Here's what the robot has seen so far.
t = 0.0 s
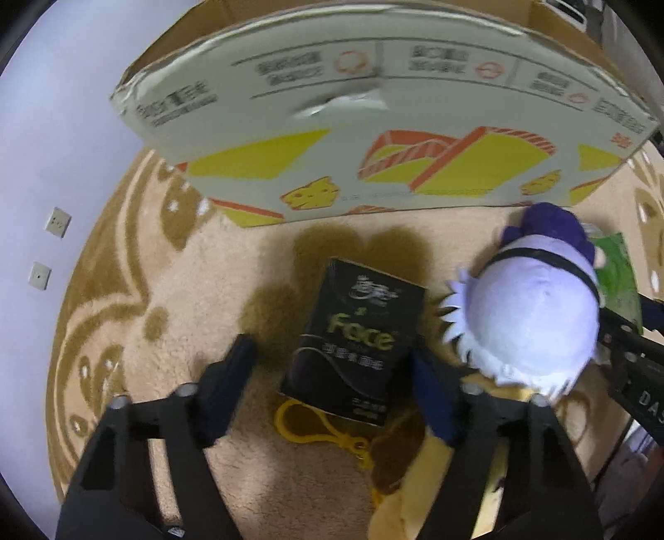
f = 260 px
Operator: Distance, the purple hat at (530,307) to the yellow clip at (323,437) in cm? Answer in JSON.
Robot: {"value_cm": 10.5}
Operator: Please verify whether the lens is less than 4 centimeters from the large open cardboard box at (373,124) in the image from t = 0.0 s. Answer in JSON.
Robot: {"value": false}
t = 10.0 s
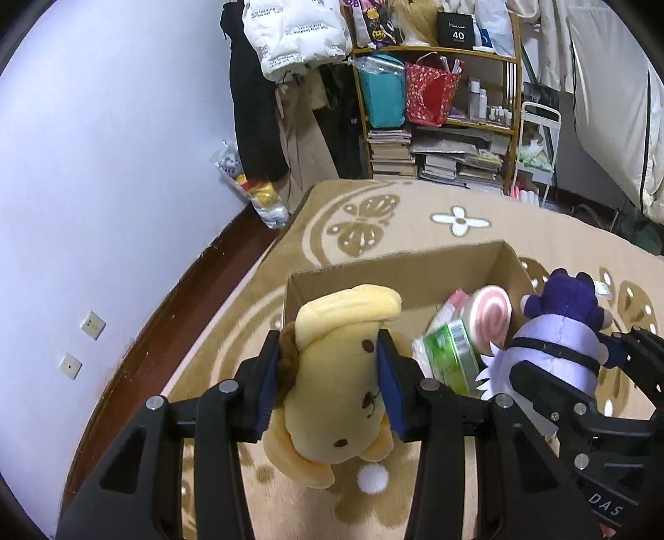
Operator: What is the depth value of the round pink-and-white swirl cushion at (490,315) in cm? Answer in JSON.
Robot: {"value_cm": 22.3}
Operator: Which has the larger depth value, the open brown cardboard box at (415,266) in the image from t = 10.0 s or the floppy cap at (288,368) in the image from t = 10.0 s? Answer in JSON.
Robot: {"value": "open brown cardboard box"}
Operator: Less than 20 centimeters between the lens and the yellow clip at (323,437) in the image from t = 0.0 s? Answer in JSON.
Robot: {"value": true}
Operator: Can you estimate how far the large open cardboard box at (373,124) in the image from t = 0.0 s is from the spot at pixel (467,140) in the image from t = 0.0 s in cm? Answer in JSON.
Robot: {"value_cm": 3.7}
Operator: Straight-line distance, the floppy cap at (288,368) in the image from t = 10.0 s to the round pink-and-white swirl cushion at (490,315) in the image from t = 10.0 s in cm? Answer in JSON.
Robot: {"value_cm": 21.8}
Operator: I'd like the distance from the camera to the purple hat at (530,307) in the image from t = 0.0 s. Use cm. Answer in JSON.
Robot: {"value_cm": 7.2}
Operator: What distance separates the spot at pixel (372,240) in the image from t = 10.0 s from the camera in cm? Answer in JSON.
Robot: {"value_cm": 43.6}
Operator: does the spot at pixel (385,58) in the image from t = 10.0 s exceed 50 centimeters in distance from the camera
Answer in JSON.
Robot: {"value": true}
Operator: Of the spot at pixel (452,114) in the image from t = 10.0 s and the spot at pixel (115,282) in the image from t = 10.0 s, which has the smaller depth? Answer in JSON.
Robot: {"value": "spot at pixel (115,282) in the image from t = 10.0 s"}
